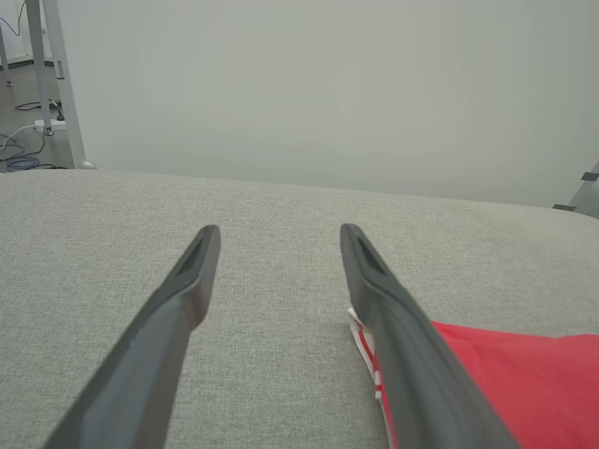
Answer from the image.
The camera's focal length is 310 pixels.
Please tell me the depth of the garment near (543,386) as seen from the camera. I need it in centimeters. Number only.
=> 21.1
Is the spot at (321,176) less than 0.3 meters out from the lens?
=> no
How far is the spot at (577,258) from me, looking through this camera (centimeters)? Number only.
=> 41.9
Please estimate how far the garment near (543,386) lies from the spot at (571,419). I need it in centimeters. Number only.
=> 2.2
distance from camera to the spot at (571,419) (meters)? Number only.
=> 0.194
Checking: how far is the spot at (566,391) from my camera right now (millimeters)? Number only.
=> 208
